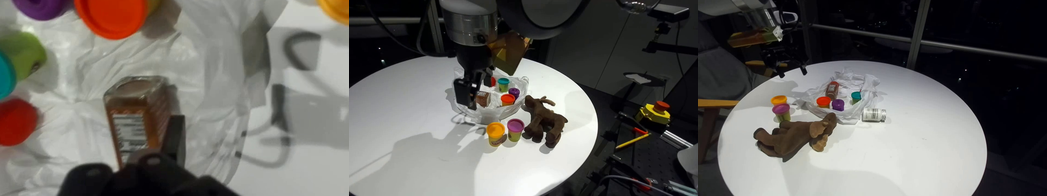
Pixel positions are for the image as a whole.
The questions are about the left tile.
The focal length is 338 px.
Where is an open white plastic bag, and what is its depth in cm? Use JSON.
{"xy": [221, 37], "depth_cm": 22.5}
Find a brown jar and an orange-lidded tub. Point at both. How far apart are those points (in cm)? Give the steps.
Brown jar: at (131, 129), depth ≈ 27.8 cm
Orange-lidded tub: at (112, 0), depth ≈ 23.1 cm
Difference in the image plane ≈ 9.5 cm
Depth difference = 27.8 − 23.1 = 4.7 cm
Total distance = √(difference in the image plane² + depth difference²) = √(9.5² + 4.7²) = 10.6 cm
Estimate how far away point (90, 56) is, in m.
0.309
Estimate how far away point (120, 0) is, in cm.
22.9
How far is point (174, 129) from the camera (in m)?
0.140
